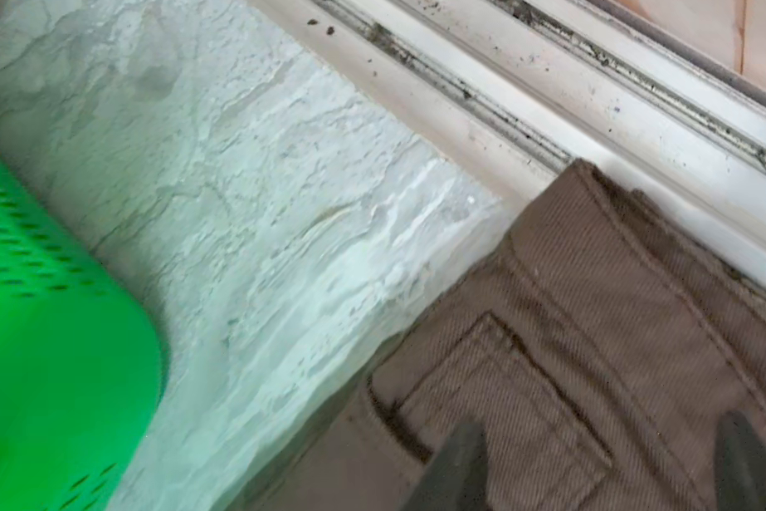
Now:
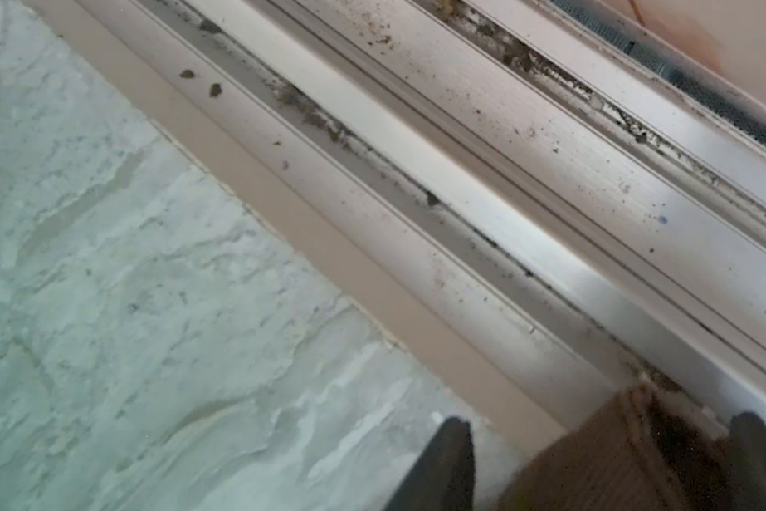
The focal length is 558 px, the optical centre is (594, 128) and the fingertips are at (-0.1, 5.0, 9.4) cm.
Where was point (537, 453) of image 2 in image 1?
[531, 201]
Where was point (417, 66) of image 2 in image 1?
[455, 21]
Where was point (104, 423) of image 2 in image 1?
[264, 229]
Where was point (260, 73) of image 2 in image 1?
[354, 24]
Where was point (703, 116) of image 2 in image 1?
[641, 41]
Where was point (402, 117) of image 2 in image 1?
[449, 40]
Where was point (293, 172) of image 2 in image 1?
[379, 77]
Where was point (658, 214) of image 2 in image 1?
[614, 106]
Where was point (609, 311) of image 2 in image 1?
[583, 153]
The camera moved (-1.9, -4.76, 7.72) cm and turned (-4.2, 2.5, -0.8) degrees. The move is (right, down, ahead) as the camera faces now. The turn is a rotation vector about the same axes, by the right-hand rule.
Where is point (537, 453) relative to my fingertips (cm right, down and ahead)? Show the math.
Match in image 1: (531, 201)
Lens distortion: small
Corrected for the turn = (531, 201) rotated by (4.2, -2.5, 0.8) degrees = (506, 159)
Shift in y = 159 - 453 = -294 px
Pixels from centre = 159 - 128 = 31 px
Depth = (focal length * move down - pixels from centre * move ahead) / shift = (558 * (-4.76) - 31 * 7.72) / (-294) = (-2656.08 - 239.32) / (-294) = -2895.4 / (-294) = 9.8 cm
Right of the camera ~ -1.0 cm
Down from the camera ~ 5.4 cm
Offset = (right, down, depth) - fingertips = (-1.0, 5.4, 9.8) - (-0.1, 5.0, 9.4) = (-0.9, 0.4, 0.4) cm
Is that point where the fingertips would close? yes
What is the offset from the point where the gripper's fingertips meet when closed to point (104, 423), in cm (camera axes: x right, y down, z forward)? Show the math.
Match in image 1: (264, 229)
Lens distortion: small
Corrected for the turn = (264, 229) rotated by (4.2, -2.5, 0.8) degrees = (233, 185)
Shift in y = 185 - 423 = -238 px
Pixels from centre = 185 - 128 = 57 px
Depth = (focal length * move down - pixels from centre * move ahead) / shift = (558 * (-4.76) - 57 * 7.72) / (-238) = (-2656.08 - 440.04) / (-238) = -3096.12 / (-238) = 13.0 cm
Right of the camera ~ -11.4 cm
Down from the camera ~ 6.4 cm
Offset = (right, down, depth) - fingertips = (-11.4, 6.4, 13.0) - (-0.1, 5.0, 9.4) = (-11.3, 1.4, 3.6) cm
Is that point where the fingertips would close? no
